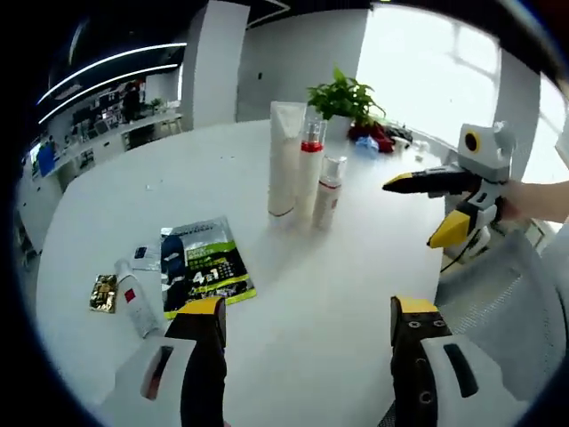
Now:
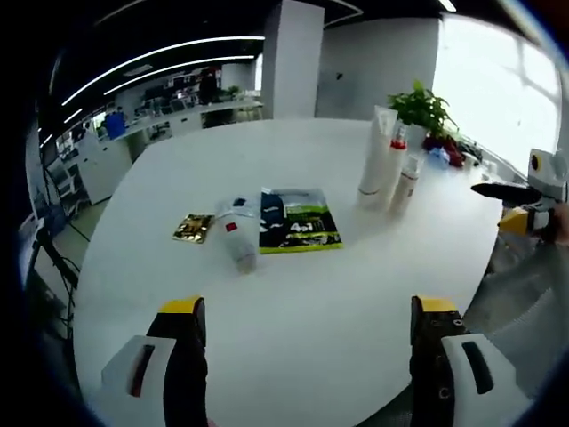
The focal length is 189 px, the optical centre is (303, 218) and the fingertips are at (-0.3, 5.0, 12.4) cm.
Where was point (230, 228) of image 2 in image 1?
[129, 296]
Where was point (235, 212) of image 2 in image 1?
[136, 268]
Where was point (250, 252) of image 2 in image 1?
[151, 326]
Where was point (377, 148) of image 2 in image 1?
[283, 156]
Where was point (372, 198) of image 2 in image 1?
[288, 218]
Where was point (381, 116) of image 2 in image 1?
[283, 114]
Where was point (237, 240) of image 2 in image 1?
[138, 312]
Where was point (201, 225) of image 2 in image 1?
[109, 289]
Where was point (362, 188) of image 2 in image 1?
[272, 209]
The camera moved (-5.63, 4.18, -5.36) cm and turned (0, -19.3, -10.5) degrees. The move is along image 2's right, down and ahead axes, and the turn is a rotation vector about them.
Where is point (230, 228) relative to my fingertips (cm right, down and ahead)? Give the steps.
In image 1: (129, 296)
Lens distortion: too large to triangulate
Estimated depth ~ 23.8 cm
Right of the camera ~ -9.7 cm
Down from the camera ~ 1.2 cm
From the fingertips = (right, down, depth) - fingertips = (-9.7, 1.2, 23.8) - (-0.3, 5.0, 12.4) = (-9.4, -3.8, 11.4) cm
Between the fingers? no
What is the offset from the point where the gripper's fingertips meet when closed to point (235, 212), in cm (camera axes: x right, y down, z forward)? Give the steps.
In image 1: (136, 268)
Lens distortion: too large to triangulate
Estimated depth ~ 30.7 cm
Right of the camera ~ -11.7 cm
Down from the camera ~ -1.2 cm
From the fingertips = (right, down, depth) - fingertips = (-11.7, -1.2, 30.7) - (-0.3, 5.0, 12.4) = (-11.4, -6.2, 18.3) cm
Between the fingers? no
